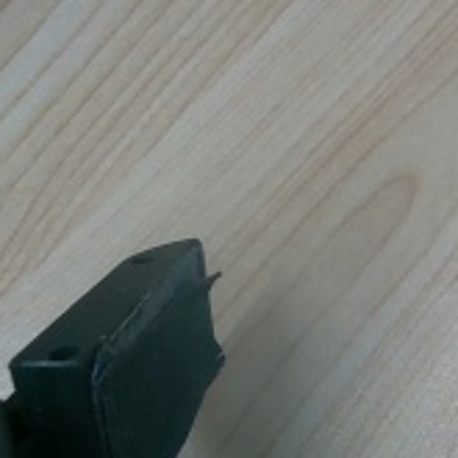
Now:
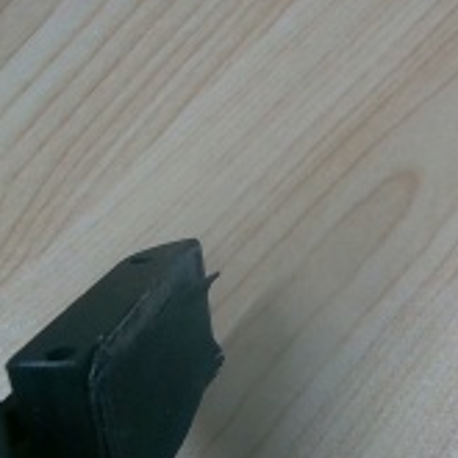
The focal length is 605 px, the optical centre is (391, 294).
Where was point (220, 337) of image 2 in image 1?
[221, 338]
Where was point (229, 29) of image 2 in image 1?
[223, 34]
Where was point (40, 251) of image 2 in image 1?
[38, 262]
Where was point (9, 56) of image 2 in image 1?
[2, 66]
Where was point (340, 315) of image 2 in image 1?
[342, 320]
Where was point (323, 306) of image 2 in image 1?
[325, 312]
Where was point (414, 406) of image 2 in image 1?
[420, 410]
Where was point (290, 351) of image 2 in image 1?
[293, 357]
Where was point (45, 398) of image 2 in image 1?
on the gripper
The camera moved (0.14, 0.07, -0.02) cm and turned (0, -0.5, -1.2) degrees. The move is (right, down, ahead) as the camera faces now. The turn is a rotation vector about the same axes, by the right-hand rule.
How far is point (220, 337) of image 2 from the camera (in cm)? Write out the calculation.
Match in image 1: (221, 338)
Lens distortion: small
Without the rotation = (221, 338) rotated by (0, 0.5, 1.2) degrees = (226, 334)
Parallax in x = 226 - 220 = 6 px, too small to triangulate
Depth by eye ≈ 10.8 cm
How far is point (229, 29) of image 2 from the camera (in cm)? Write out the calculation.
Match in image 1: (223, 34)
Lens distortion: small
Without the rotation = (223, 34) rotated by (0, 0.5, 1.2) degrees = (234, 31)
Parallax in x = 234 - 229 = 5 px, too small to triangulate
Depth by eye ≈ 13.8 cm
